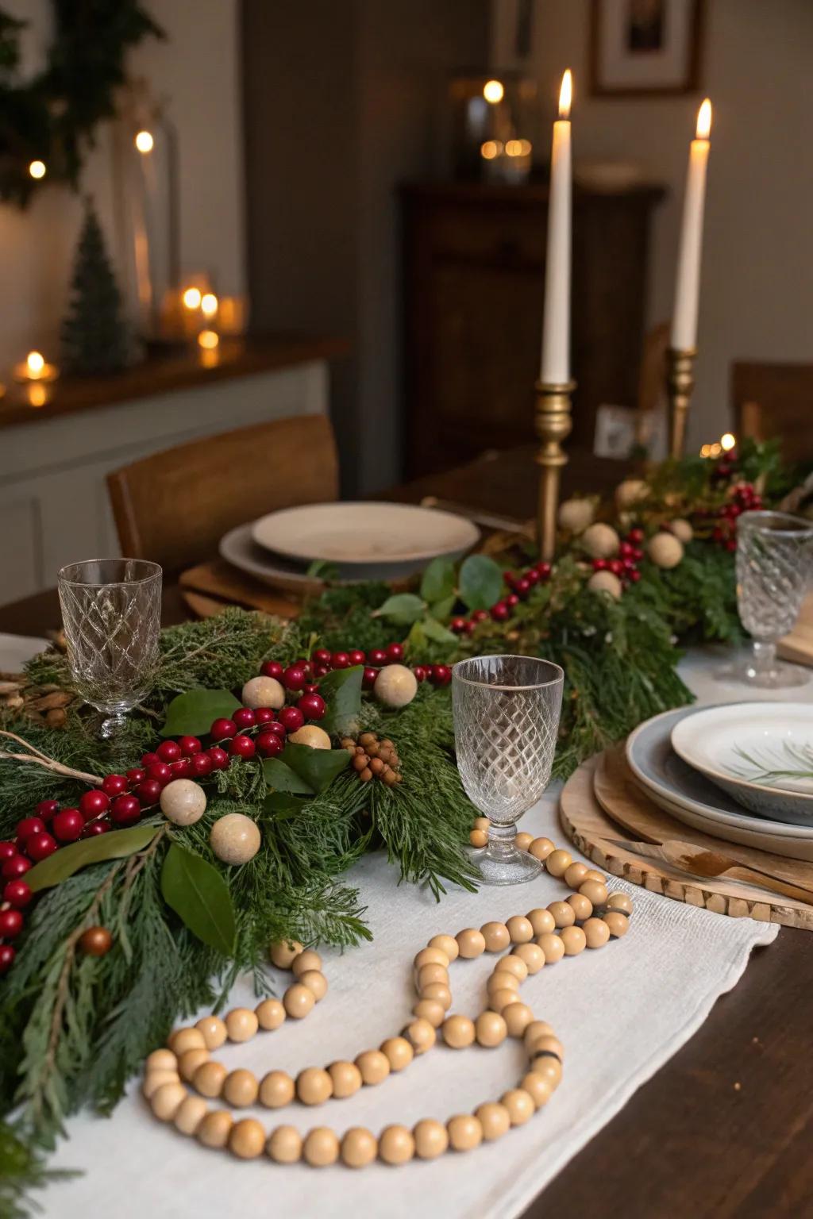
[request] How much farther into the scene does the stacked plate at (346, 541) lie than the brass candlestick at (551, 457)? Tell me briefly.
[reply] 0.30m farther.
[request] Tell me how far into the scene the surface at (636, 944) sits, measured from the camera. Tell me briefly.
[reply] 1.55m, roughly.
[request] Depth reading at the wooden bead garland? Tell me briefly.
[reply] Maybe 1.43m.
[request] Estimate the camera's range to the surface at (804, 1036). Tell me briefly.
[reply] The surface at (804, 1036) sits about 1.47m away.
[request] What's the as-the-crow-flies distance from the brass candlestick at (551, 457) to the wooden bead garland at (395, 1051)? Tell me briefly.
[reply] I'd say 0.76m.
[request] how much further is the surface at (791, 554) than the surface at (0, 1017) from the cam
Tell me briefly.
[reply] Looks like 0.48m.
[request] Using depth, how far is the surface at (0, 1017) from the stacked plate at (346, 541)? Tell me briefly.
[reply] Around 1.00m.
